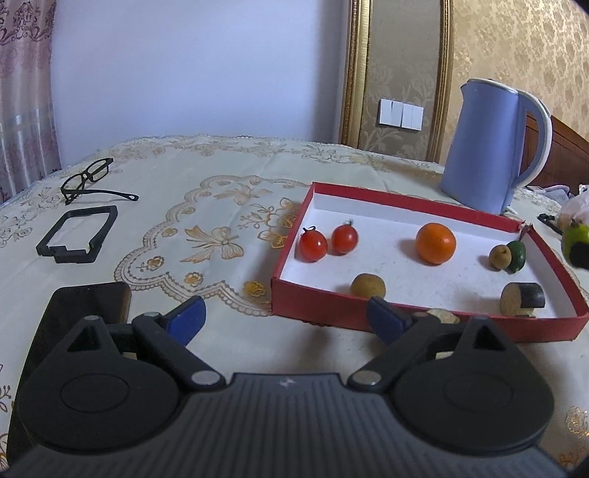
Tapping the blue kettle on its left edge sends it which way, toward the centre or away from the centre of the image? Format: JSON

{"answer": "away from the centre"}

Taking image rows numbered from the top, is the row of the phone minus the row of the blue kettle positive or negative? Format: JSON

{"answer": "positive"}

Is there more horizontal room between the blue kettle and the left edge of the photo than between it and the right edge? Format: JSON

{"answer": "yes"}

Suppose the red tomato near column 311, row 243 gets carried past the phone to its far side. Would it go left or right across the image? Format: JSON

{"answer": "left"}

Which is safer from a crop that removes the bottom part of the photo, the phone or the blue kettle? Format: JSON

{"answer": "the blue kettle"}

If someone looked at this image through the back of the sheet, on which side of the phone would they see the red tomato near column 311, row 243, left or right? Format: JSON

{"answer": "left"}

